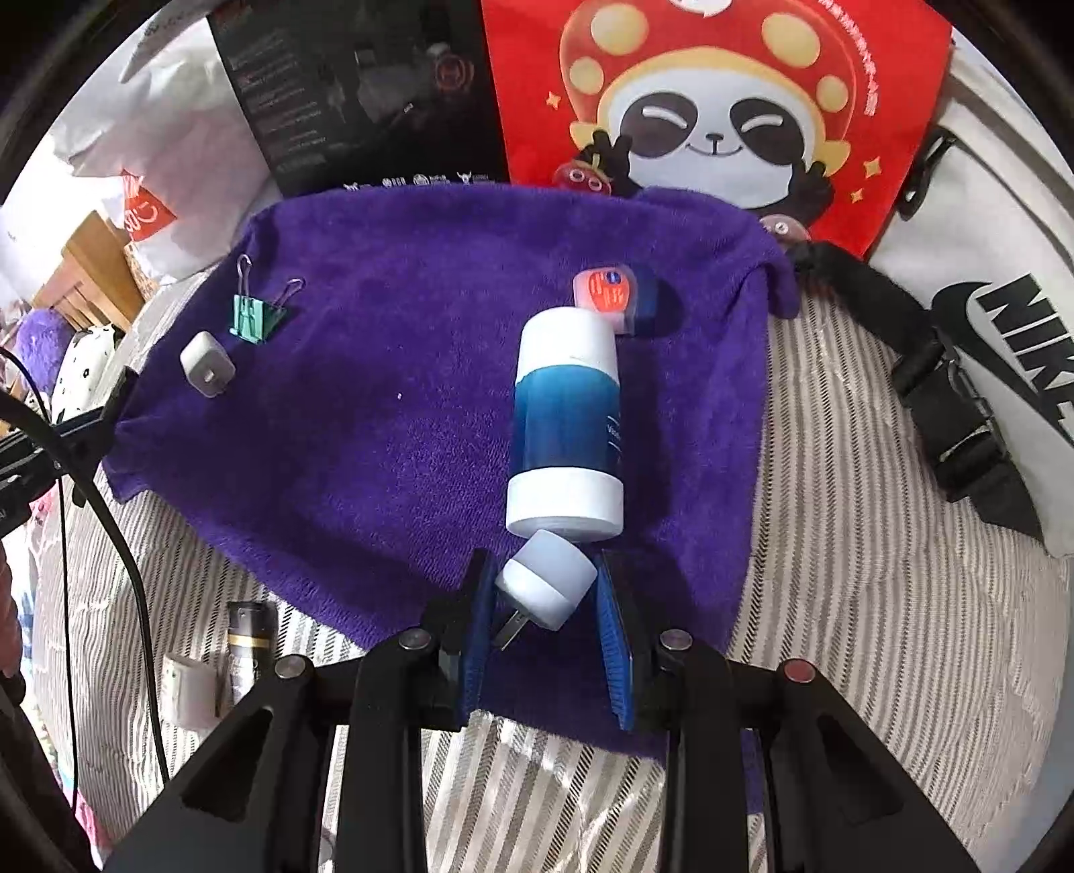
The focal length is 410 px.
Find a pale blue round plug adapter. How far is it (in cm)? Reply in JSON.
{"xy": [550, 585], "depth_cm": 11.1}
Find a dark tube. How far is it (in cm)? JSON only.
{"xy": [249, 637], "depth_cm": 12.5}
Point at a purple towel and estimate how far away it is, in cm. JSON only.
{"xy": [403, 376], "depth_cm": 17.5}
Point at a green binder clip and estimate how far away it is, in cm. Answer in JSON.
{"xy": [253, 316], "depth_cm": 19.0}
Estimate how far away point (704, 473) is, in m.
0.13
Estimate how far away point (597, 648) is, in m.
0.12
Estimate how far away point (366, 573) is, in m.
0.14
